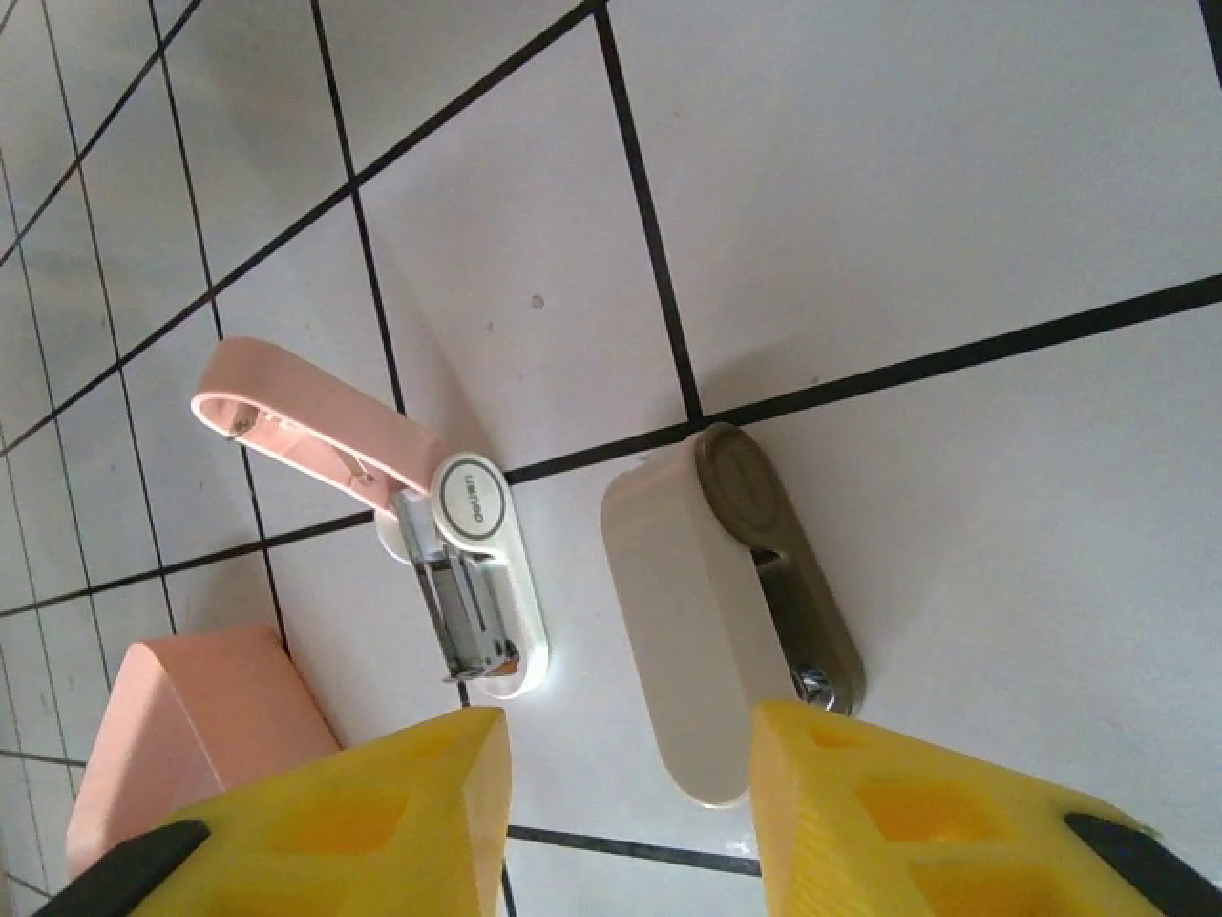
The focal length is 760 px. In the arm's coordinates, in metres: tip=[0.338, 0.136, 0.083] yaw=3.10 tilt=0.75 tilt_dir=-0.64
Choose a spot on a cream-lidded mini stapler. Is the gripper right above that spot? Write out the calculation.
Cream-lidded mini stapler: at (732, 616)
Going straight down, the gripper lands at: (780, 654)
Error right in the picture ≈ -0.007 m
Error up in the picture ≈ 0.006 m
Picture right, in the arm's axes = (cos(yaw), sin(yaw)) = (cos(3.10), sin(3.10)) = (-0.999, 0.042)
Picture up, in the arm's axes = (-sin(yaw), cos(yaw)) = (-0.042, -0.999)
Move = error right * picture right + error up * picture up = -0.007 * (-0.999, 0.042) + 0.006 * (-0.042, -0.999) = (0.007, -0.006) m
Target = tip + move = (0.338, 0.136) + (0.007, -0.006) = (0.345, 0.130) m
Distance to move = sqrt(0.007^2 + (-0.006)^2) = 0.009 m
Lined up (within 0.02 m)? 0.009 < 0.02, so yes
